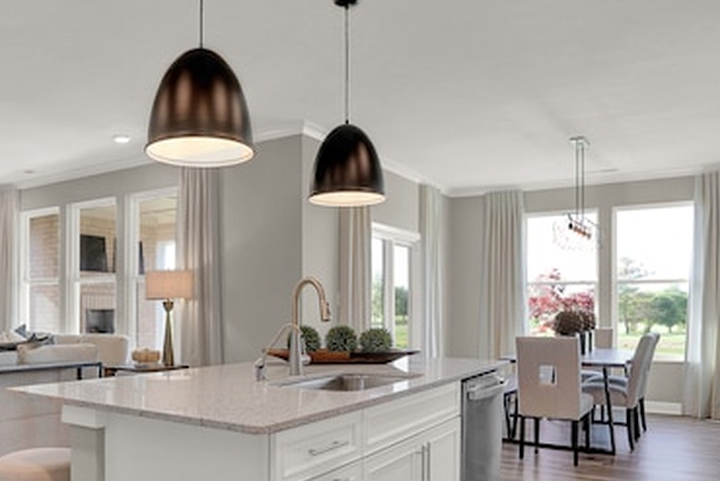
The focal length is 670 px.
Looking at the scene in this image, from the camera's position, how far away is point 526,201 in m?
8.75

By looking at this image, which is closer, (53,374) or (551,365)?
(53,374)

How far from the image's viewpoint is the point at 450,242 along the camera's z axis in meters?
9.05

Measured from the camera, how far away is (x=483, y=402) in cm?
323

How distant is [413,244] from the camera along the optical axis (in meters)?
8.07

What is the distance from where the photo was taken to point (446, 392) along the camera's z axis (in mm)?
2852

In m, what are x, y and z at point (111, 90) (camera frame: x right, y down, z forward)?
(-1.74, -1.05, 4.63)

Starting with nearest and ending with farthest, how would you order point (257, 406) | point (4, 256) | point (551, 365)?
point (257, 406)
point (551, 365)
point (4, 256)

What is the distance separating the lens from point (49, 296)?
764 centimetres

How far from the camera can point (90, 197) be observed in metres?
7.24

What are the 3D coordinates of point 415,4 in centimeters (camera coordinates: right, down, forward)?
(26, -117, 357)

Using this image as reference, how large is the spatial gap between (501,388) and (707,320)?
16.7ft

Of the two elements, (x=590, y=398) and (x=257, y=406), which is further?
(x=590, y=398)

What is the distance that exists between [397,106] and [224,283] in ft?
7.05

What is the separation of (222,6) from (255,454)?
2.52m

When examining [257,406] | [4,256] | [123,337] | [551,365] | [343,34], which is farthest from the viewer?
[4,256]

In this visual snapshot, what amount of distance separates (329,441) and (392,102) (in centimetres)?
361

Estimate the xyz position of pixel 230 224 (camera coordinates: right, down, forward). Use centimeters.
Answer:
(-117, -14, 598)

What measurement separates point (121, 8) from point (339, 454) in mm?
2591

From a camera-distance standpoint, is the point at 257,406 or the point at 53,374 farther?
the point at 53,374

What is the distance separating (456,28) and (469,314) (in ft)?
18.0

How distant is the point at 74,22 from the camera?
354 cm

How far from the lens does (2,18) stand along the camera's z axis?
3.45 m
